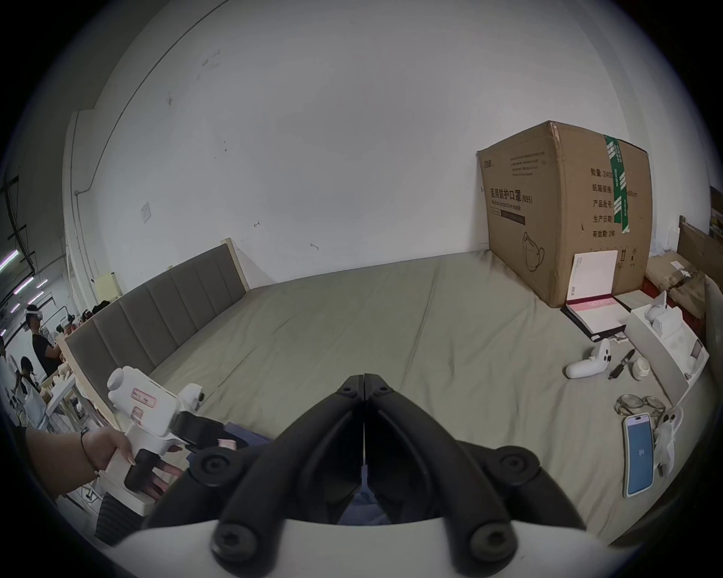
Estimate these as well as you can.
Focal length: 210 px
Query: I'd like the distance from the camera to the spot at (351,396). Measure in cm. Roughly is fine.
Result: 9cm
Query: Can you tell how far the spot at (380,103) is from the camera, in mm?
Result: 776mm
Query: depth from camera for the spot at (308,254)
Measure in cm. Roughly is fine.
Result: 120cm
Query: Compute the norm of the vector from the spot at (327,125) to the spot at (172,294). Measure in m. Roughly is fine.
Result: 1.15m
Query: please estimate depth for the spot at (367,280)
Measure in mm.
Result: 950mm
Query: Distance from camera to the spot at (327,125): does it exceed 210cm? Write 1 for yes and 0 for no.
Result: 0
